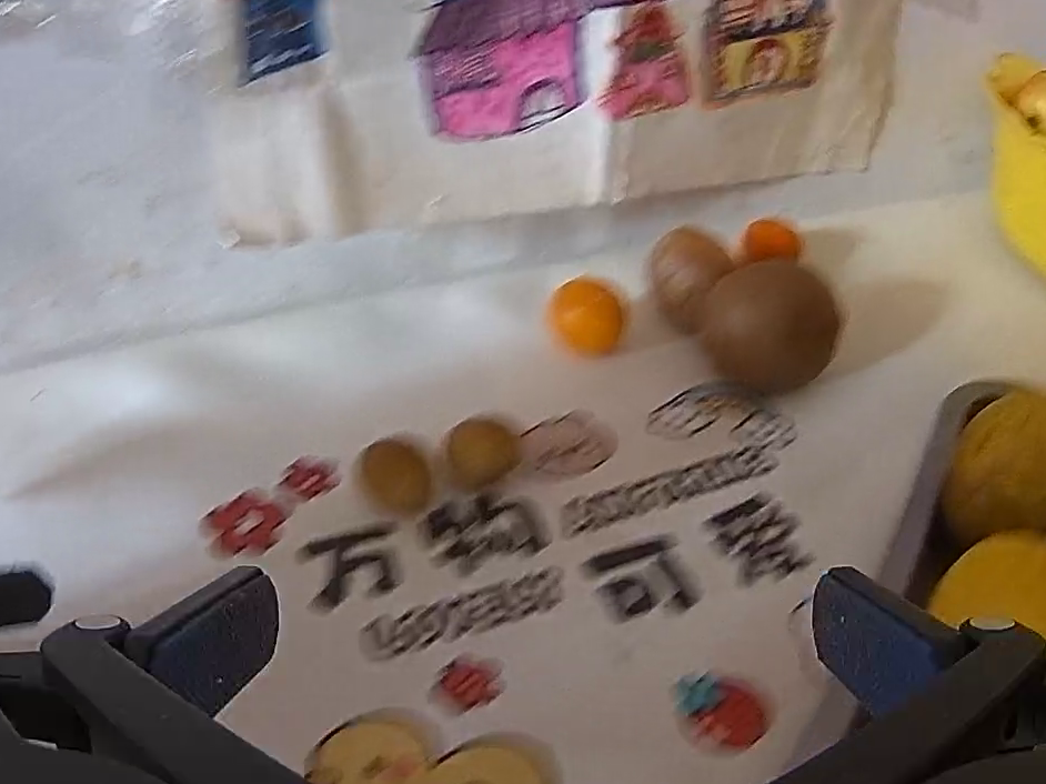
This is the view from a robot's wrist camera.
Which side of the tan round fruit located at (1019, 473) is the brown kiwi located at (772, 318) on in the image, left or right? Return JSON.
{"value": "left"}

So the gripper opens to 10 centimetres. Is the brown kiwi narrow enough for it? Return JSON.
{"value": true}

